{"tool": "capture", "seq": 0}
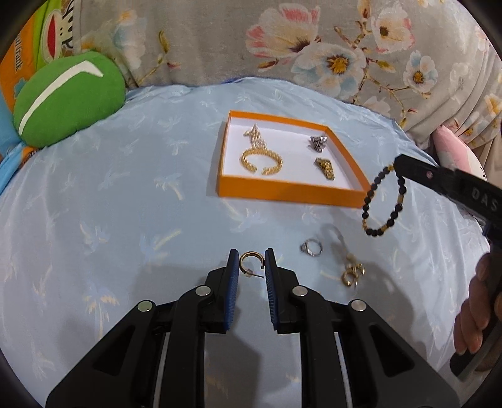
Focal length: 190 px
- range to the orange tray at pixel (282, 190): 8.4 inches
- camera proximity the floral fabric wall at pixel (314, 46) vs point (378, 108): the floral fabric wall at pixel (314, 46)
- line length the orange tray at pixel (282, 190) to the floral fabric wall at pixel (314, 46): 17.4 inches
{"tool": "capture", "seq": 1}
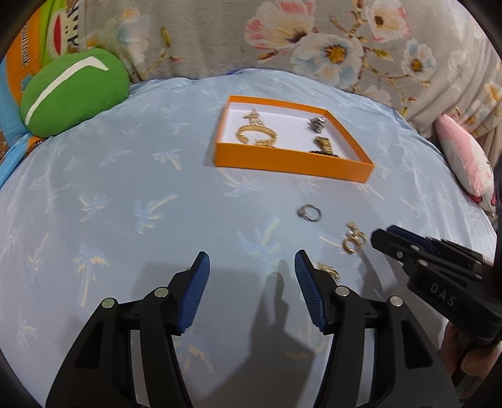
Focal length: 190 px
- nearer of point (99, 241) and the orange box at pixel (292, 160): point (99, 241)
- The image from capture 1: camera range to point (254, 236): 6.3 inches
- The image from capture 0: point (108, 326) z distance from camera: 3.9 inches
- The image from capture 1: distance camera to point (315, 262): 5.8 inches
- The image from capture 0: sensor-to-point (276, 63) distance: 16.5 inches
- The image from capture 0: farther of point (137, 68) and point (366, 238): point (137, 68)
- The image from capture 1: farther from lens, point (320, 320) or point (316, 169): point (316, 169)
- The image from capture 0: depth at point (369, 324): 1.9 inches
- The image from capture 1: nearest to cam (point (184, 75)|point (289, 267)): point (289, 267)
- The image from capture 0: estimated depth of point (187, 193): 8.4 inches
